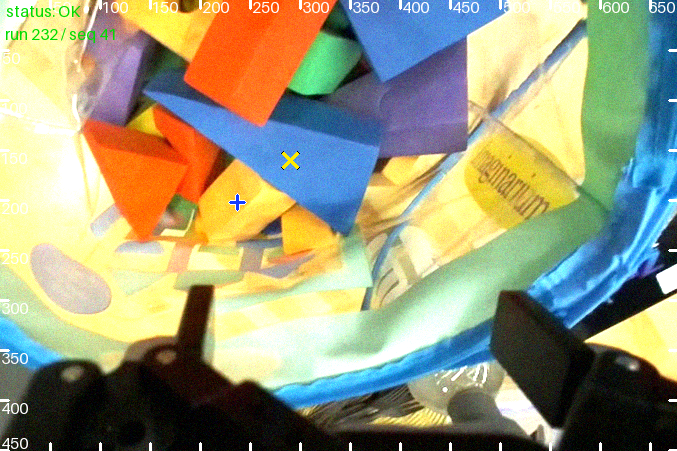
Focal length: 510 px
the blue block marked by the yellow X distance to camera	12.2in
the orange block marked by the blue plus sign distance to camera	13.9in
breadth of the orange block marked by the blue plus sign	1.9in
